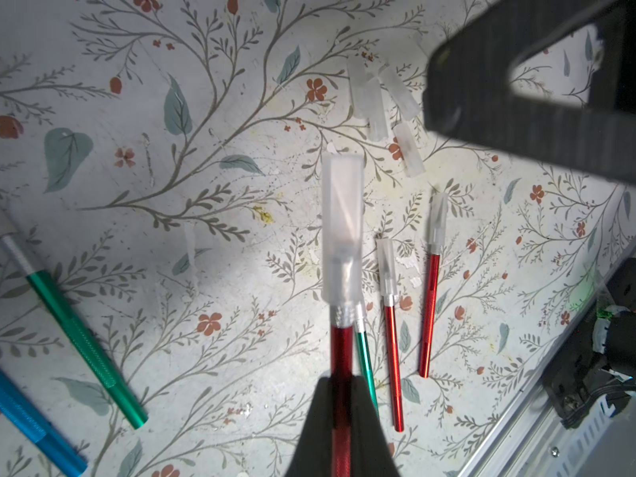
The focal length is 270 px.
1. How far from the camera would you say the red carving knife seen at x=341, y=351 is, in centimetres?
8.3 centimetres
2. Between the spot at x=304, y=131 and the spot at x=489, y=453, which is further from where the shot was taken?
the spot at x=489, y=453
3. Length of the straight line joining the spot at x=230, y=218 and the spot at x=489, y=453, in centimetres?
30.0 centimetres
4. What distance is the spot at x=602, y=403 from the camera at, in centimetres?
28.4 centimetres
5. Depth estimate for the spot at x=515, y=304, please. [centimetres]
24.5 centimetres
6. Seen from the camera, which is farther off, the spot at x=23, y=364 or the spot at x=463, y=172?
the spot at x=463, y=172
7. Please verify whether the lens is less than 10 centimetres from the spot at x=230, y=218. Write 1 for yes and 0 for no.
0
